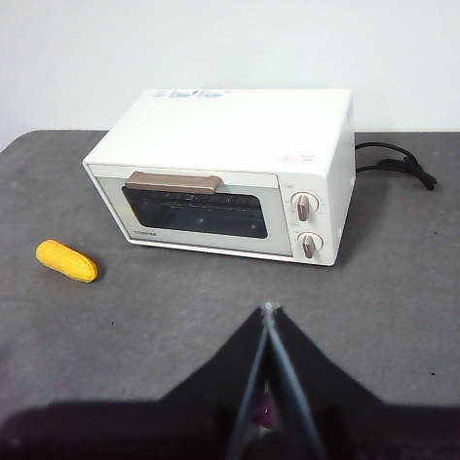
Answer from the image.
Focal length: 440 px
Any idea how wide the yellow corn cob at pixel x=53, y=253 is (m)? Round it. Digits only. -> 0.04
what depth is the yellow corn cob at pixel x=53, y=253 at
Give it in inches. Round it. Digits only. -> 29
